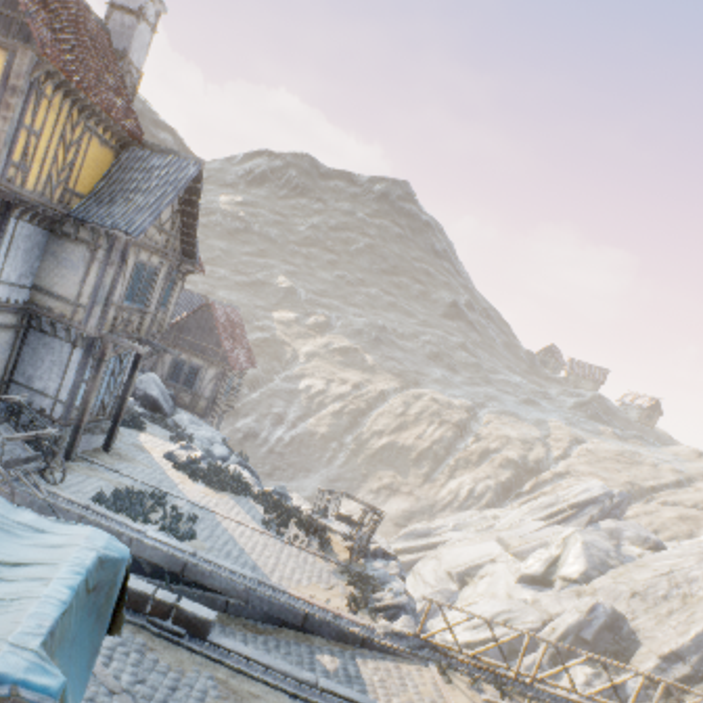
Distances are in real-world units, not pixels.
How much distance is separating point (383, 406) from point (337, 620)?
56.9 metres

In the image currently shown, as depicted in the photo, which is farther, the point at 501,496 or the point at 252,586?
the point at 501,496

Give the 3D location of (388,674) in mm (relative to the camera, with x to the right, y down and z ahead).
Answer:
(728, 7104, 14539)

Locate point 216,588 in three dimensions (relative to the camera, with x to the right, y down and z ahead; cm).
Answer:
(-330, 575, 1553)

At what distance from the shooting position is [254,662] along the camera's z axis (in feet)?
39.9

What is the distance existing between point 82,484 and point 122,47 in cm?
1399

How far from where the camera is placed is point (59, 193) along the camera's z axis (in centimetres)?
1755

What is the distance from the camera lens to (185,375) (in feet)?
114

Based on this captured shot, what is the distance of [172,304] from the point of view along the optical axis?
26.7 m

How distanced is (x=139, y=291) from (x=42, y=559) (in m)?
15.1

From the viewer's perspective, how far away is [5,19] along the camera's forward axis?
14.6 m

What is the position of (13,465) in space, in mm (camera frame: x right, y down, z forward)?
(-8542, 2892, 15693)

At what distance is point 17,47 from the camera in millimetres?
14451

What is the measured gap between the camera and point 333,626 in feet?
50.8

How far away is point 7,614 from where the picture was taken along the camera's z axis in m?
5.29

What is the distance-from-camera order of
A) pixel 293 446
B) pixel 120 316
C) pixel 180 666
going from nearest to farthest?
pixel 180 666
pixel 120 316
pixel 293 446

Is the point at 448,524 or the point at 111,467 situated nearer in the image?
the point at 111,467

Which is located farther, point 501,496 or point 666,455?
point 666,455

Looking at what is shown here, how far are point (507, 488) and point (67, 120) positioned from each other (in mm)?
54207

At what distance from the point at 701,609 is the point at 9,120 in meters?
36.0

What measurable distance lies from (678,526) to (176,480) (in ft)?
158

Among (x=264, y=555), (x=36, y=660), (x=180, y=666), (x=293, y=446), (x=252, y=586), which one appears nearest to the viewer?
(x=36, y=660)

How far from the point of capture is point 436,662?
15.5m
